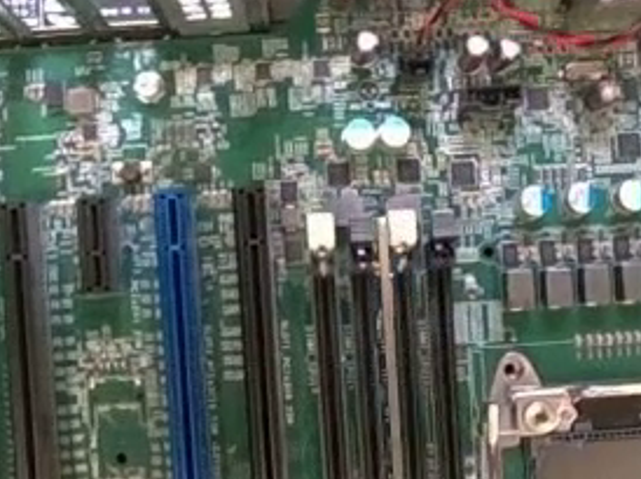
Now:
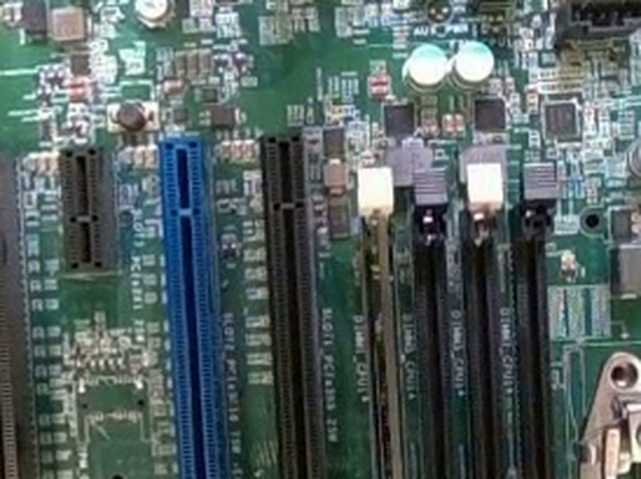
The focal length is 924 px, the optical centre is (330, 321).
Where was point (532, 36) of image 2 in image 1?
[440, 110]
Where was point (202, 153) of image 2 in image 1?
[187, 201]
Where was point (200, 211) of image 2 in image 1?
[186, 246]
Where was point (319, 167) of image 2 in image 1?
[277, 211]
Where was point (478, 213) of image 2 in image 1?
[399, 247]
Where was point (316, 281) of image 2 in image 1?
[276, 300]
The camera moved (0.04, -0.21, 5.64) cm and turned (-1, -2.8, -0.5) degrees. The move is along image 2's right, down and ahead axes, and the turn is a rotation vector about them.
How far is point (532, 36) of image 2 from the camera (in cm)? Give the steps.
In image 1: (440, 110)
Lens distortion: small
Without the rotation = (440, 110) rotated by (1, 2.8, 0.5) degrees = (489, 93)
Disparity in y = 93 - 36 = 57 px
Pixels from centre = 93 - 321 = -228 px
Depth = (focal length * move down - pixels from centre * move ahead) / disparity = (924 * (-0.21) - (-228) * 5.64) / 57 = (-194.04 - (-1285.92)) / 57 = 1091.88 / 57 = 19.2 cm
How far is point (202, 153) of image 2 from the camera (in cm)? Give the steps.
In image 1: (187, 201)
Lens distortion: small
Without the rotation = (187, 201) rotated by (1, 2.8, 0.5) degrees = (234, 184)
Disparity in x = 234 - 202 = 32 px
Pixels from centre = 234 - 330 = -96 px
Depth = (focal length * move right - pixels from centre * move ahead) / disparity = (924 * 0.04 - (-96) * 5.64) / 32 = (36.96 - (-541.44)) / 32 = 578.4 / 32 = 18.1 cm
